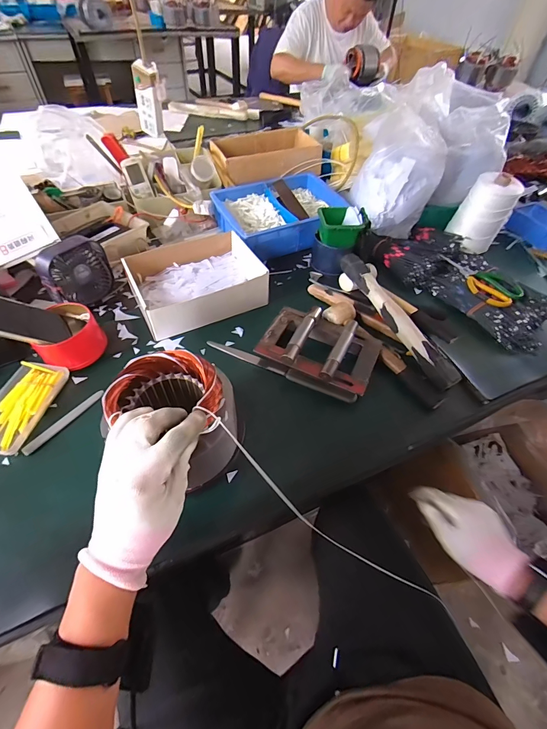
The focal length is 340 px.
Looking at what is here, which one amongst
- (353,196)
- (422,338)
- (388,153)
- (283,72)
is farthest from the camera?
(283,72)

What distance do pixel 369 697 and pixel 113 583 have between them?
36.5 centimetres

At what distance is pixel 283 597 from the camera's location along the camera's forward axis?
1037 mm

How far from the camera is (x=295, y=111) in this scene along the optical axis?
60.84 inches

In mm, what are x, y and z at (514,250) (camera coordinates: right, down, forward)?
(641, -303, 892)

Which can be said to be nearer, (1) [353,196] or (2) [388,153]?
(2) [388,153]

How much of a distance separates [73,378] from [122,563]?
375 millimetres

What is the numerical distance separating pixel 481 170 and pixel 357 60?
4.662 ft

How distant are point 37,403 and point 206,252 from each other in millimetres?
435

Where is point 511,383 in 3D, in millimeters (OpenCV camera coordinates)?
(459, 36, 646)

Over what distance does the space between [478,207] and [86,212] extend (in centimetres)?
92.6

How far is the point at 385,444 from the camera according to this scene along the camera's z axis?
557mm

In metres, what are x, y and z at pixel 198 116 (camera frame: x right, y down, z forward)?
(-0.319, -1.047, 1.417)

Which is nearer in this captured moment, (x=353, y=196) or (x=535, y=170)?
(x=353, y=196)

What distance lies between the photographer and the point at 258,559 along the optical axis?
1094 millimetres

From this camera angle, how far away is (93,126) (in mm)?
954

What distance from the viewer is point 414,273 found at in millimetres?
749

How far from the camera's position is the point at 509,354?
660 mm

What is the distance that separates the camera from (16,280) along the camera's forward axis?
71.8 cm

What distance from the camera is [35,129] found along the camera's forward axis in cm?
89.8

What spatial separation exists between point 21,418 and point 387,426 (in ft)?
1.869

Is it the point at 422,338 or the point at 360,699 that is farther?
the point at 422,338

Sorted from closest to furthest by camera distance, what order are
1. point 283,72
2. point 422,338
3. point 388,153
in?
point 422,338
point 388,153
point 283,72
